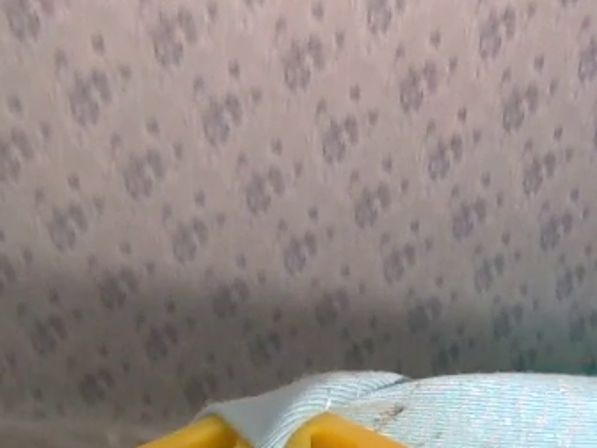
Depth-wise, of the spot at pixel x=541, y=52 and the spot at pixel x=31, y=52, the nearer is the spot at pixel x=31, y=52.
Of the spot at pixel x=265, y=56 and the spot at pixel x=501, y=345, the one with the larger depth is the spot at pixel x=501, y=345.
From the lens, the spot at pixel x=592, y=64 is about 689 mm away.
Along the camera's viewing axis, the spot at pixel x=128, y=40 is 556 mm out.
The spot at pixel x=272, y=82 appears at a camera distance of 609 mm.
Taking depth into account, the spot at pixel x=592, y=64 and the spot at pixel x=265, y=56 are 330 mm apart.
